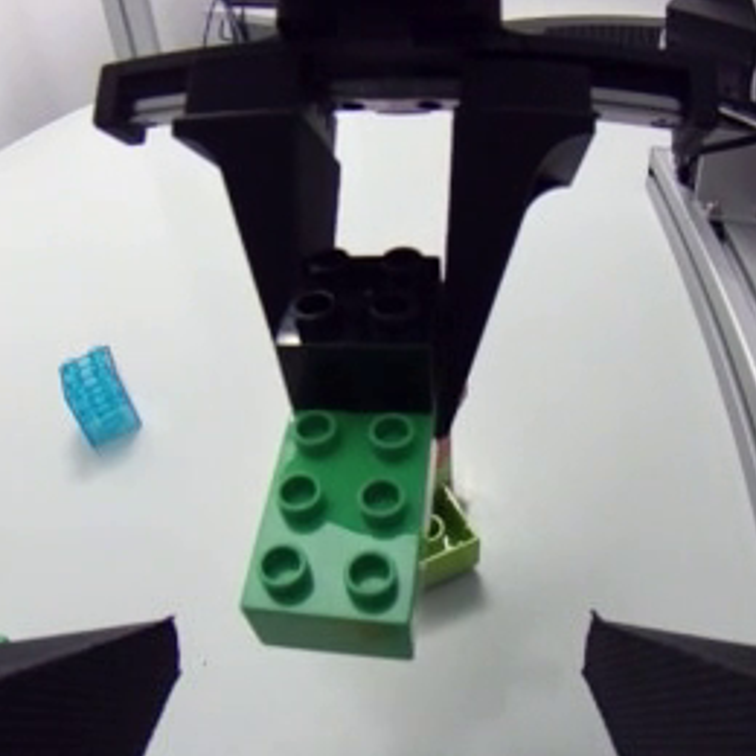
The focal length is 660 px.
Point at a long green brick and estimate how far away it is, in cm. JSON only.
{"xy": [332, 574], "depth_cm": 11.8}
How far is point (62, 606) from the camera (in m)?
0.279
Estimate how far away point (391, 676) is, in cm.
24.5
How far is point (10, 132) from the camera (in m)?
0.870
